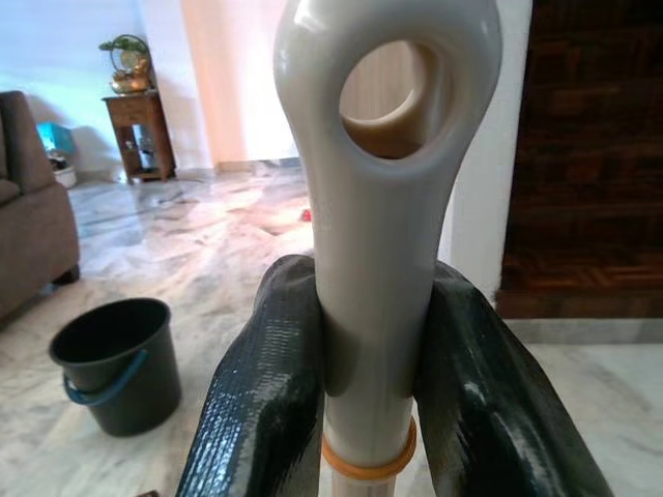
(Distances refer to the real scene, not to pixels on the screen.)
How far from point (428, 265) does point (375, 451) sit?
1.97 inches

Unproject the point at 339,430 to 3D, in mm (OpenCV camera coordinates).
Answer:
(1, 39, 90)

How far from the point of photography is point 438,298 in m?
0.08

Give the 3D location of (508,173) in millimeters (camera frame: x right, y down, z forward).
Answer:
(413, -169, 990)

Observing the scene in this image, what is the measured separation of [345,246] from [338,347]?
2.1 centimetres

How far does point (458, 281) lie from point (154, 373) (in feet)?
3.38

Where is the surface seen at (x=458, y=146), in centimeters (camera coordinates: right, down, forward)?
(1.9, -1.5, 6.2)

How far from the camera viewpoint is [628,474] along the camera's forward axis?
0.83m

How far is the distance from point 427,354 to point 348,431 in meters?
0.03

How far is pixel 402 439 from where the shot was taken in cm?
9.8

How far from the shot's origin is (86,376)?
89.1 cm

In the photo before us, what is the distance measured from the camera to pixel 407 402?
90 millimetres

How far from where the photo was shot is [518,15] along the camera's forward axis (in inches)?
34.75

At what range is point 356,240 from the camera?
0.210ft

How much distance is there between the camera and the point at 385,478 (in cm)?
10.2

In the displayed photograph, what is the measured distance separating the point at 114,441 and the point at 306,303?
1161 millimetres

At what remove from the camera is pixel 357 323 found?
7.2 cm

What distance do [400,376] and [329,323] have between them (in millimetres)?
20
